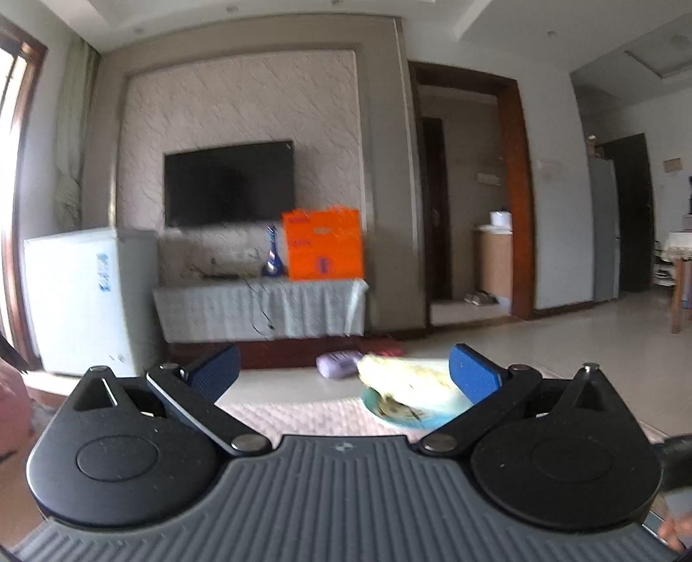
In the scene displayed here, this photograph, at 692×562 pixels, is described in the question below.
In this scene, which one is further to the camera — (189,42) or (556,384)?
(189,42)

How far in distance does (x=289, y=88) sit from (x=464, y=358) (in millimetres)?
2357

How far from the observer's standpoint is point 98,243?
1.351m

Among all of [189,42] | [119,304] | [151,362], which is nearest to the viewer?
[119,304]

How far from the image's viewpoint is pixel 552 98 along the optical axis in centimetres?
220.0

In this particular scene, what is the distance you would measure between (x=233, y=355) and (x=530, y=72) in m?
3.234

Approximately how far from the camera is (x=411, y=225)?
2.166 metres

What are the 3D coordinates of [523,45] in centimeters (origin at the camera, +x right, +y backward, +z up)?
(156.2, -198.6, 198.0)

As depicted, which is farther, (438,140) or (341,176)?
(438,140)

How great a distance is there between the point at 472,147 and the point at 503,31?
5.293 feet

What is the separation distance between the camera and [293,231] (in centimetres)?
169.3

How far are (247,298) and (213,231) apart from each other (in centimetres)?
66.0

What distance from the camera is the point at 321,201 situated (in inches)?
83.45

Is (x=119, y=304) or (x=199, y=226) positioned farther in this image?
(x=199, y=226)

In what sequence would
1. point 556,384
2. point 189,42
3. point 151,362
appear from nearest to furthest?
point 556,384 < point 151,362 < point 189,42

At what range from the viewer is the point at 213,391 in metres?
0.116

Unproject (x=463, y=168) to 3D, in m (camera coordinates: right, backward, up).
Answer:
(1.347, -3.395, 1.171)

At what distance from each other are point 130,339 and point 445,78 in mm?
2945

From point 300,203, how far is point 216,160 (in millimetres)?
647

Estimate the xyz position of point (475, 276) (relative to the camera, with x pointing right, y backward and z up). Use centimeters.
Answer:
(147.8, -347.3, -6.4)

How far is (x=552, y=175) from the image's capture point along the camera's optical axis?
7.441 ft

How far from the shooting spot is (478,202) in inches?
136.23

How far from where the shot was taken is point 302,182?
82.36 inches
